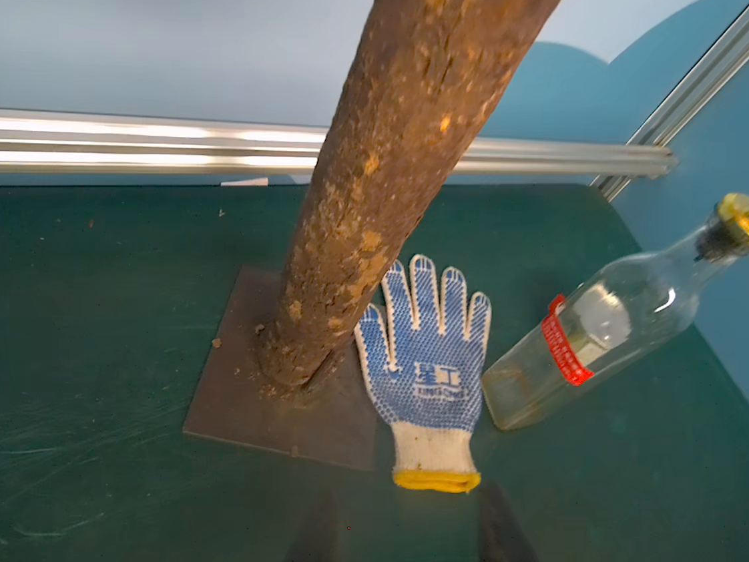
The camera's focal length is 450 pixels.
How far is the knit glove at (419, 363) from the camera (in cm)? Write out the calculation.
Actual size ≈ 20.3 cm
Edge pixels: (412, 488), (426, 257)
Size in the image = √((426 − 412)² + (488 − 257)²) = 231 px
Depth = focal length × actual size / size in the image = 450 × 20.3 / 231 = 39.5 cm
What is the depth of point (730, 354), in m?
0.60
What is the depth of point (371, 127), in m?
0.16
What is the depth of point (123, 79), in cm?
35.7
